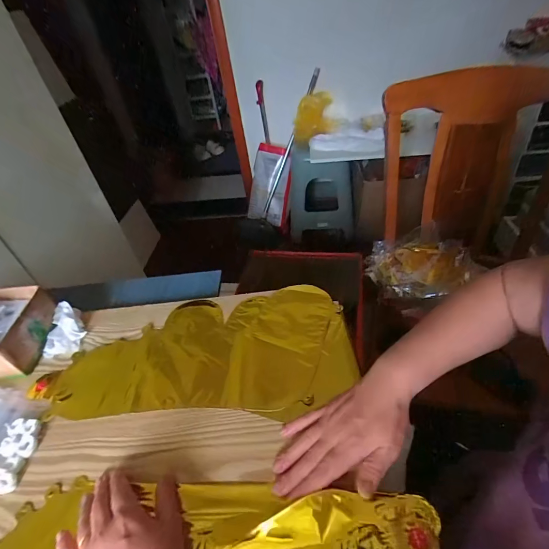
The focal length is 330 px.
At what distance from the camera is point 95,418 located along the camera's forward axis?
430 millimetres

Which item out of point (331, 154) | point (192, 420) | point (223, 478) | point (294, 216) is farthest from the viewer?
point (294, 216)

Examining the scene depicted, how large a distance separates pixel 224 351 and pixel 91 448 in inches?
7.64

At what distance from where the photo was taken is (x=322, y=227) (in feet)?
7.00

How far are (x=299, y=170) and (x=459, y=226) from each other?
96.5 centimetres

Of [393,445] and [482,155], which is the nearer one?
[393,445]

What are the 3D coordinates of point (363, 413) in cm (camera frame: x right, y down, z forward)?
(9.3, 14.4, 33.1)

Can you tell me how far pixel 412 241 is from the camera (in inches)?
38.43

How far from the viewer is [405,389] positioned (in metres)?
0.34

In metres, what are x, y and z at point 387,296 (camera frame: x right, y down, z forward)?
(0.290, 0.057, 0.815)

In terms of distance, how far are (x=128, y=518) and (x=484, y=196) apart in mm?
1081

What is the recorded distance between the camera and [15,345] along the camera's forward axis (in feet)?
1.60

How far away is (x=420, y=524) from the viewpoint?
0.945ft

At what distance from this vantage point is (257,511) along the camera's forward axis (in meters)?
0.32

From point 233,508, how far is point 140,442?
0.463ft

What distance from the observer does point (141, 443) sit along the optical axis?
1.297ft

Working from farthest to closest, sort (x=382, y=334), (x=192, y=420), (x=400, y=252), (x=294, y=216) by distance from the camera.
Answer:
(x=294, y=216), (x=400, y=252), (x=382, y=334), (x=192, y=420)

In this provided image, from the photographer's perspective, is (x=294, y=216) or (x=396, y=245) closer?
(x=396, y=245)

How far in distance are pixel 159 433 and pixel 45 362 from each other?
247mm

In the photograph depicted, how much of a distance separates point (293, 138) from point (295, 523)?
1942mm

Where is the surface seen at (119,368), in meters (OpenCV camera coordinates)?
(-0.223, 0.135, 0.480)

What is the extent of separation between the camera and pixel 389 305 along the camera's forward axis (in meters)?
0.80

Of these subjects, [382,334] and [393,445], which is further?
[382,334]
